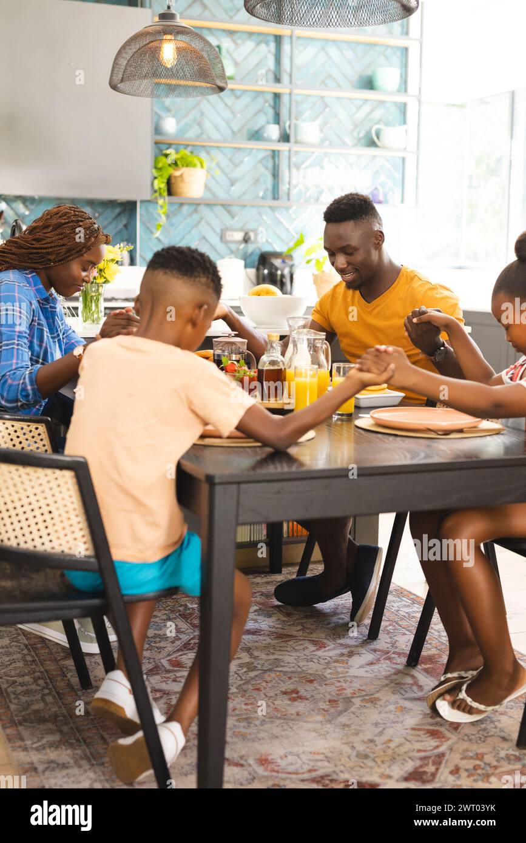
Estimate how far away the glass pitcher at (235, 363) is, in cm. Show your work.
Edges: (245, 340), (245, 392)
Actual size ≈ 12.5 cm
Size in pixels = 392 - 340 = 52 px
Focal length ≈ 860 px
Depth = focal length * actual size / size in pixels = 860 * 12.5 / 52 = 206.7 cm
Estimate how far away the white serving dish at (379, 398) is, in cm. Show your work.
Edges: (354, 401), (404, 396)
Actual size ≈ 11.9 cm
Size in pixels = sqrt((404 - 354)^2 + (401 - 396)^2) = 50 px
Depth = focal length * actual size / size in pixels = 860 * 11.9 / 50 = 204.7 cm
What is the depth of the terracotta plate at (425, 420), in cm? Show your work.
Edges: (371, 417), (481, 422)
Actual size ≈ 22.2 cm
Size in pixels = sqrt((481 - 371)^2 + (422 - 417)^2) = 110 px
Depth = focal length * actual size / size in pixels = 860 * 22.2 / 110 = 173.6 cm
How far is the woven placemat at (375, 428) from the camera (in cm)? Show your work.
Edges: (355, 425), (502, 432)
Actual size ≈ 28.7 cm
Size in pixels = sqrt((502 - 355)^2 + (432 - 425)^2) = 147 px
Depth = focal length * actual size / size in pixels = 860 * 28.7 / 147 = 167.9 cm
